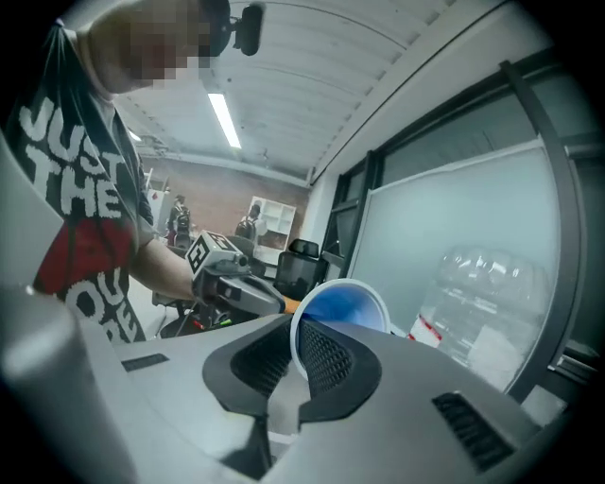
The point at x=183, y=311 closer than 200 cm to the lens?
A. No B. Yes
B.
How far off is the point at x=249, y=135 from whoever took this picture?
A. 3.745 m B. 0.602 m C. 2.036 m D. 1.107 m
C.
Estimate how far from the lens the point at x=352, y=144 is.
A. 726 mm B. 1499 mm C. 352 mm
B.
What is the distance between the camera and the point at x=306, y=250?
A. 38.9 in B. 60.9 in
B.
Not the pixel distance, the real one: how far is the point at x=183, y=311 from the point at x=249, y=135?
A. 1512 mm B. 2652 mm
B.
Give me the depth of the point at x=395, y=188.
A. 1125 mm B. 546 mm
A.
